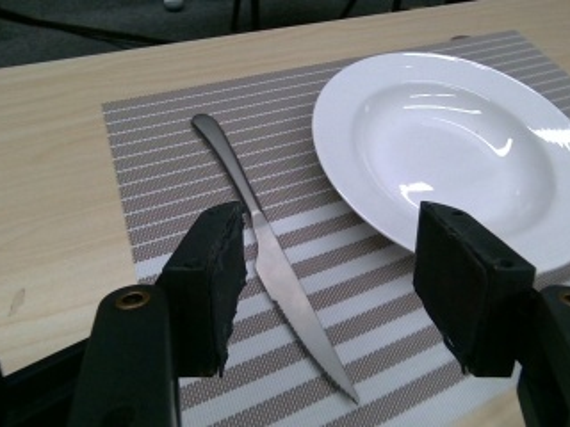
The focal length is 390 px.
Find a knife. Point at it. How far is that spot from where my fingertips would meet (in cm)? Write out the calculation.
Where the fingertips would meet: pixel (332, 239), depth ≈ 11.4 cm
Knife: pixel (273, 258), depth ≈ 24.4 cm
Forward = object depth - fingertip depth = 24.4 - 11.4 = 13.0 cm
Right of the fingertips ≈ -2.6 cm
Down from the fingertips ≈ 2.1 cm
Distance = √(forward² + right² + down²) = √(13.0² + (-2.6)² + 2.1²) = 13.4 cm
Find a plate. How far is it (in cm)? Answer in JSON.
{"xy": [456, 148], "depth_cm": 31.1}
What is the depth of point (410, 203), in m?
0.27
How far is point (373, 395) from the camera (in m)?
0.21
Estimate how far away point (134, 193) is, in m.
0.26
